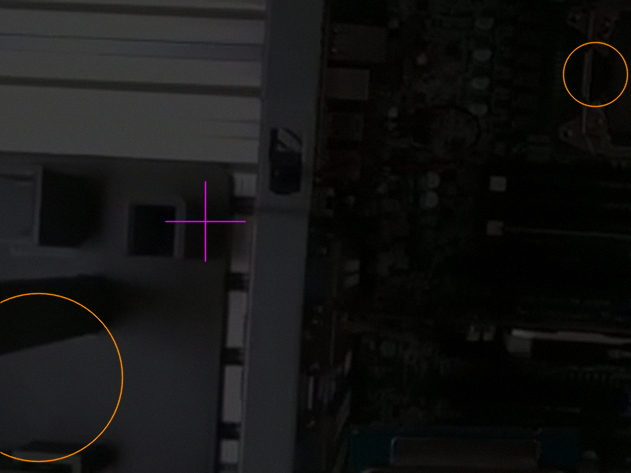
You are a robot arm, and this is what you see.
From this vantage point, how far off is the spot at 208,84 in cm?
42 centimetres
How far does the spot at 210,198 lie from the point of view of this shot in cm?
42 centimetres
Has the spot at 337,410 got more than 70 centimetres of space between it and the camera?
no
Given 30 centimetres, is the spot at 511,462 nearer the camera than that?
yes
